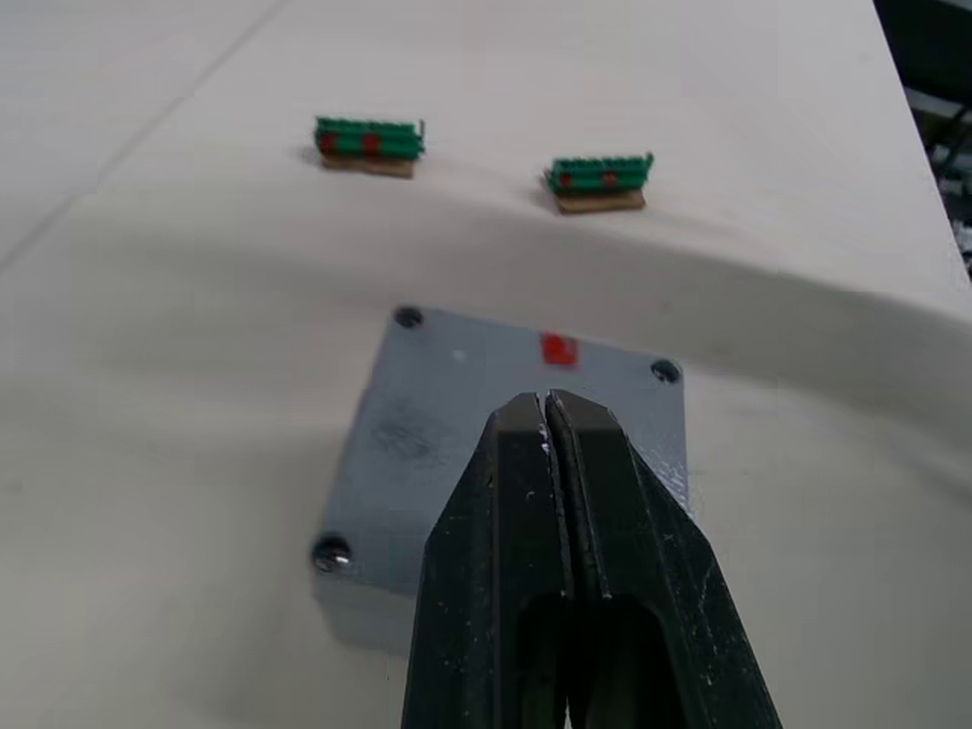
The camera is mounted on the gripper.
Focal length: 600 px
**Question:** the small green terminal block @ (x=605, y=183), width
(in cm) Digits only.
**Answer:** 2.2

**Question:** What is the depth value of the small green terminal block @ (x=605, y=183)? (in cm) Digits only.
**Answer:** 25.9

